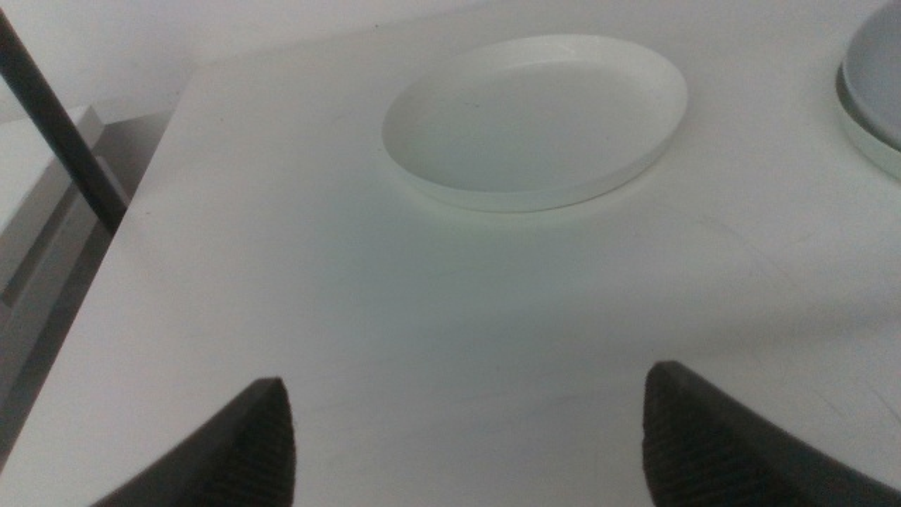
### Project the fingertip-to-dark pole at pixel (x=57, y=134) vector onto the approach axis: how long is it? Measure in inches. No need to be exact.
That'd be 11 in.

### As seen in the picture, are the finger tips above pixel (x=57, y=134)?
No.

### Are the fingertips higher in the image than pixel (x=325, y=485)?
Yes.

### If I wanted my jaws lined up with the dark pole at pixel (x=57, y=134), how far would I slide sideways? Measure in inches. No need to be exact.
That's 9 in left.

